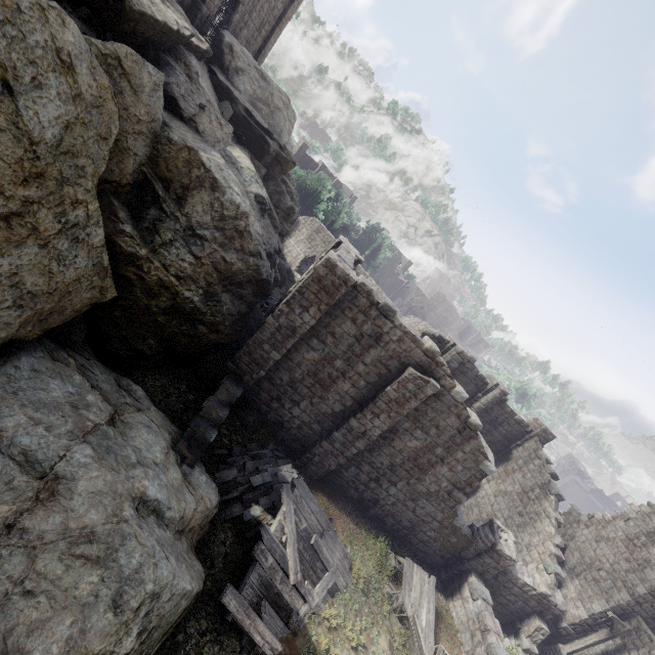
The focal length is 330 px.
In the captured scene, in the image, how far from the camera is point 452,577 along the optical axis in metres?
15.6

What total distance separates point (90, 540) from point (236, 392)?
6790 mm

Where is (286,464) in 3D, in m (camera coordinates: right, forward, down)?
(-1.63, 12.91, 5.39)

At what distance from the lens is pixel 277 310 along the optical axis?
1175cm

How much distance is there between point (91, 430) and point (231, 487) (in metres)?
4.93

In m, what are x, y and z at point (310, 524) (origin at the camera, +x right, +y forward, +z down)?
(-0.55, 10.68, 6.42)

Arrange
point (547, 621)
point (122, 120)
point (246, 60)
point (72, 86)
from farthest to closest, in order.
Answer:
point (547, 621) > point (246, 60) > point (122, 120) > point (72, 86)

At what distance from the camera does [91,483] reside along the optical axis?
6242 millimetres

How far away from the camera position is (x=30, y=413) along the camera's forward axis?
6.54 m

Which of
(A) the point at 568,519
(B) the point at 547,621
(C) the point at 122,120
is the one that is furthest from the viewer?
(A) the point at 568,519

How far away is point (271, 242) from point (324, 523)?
12165 millimetres

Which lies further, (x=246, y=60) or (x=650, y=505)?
(x=650, y=505)

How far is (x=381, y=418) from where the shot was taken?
12812 mm

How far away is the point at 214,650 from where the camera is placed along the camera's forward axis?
23.9 feet

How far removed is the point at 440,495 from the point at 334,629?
6.85 metres

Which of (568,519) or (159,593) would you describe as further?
(568,519)

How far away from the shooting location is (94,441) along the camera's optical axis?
7.04 m

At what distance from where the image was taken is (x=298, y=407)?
44.4ft

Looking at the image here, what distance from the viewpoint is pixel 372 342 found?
39.9 feet

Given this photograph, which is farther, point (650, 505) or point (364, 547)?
point (650, 505)

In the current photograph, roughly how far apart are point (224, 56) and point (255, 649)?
2317cm

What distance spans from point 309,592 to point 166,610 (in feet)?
16.6

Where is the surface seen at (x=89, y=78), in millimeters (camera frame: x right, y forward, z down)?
(-4725, 6504, -4949)
